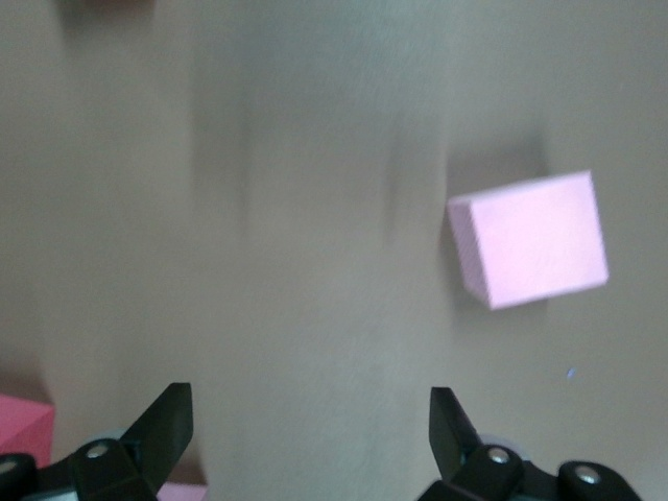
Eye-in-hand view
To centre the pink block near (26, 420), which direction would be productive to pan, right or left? left
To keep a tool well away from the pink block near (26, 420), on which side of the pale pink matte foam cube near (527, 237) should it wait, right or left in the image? right
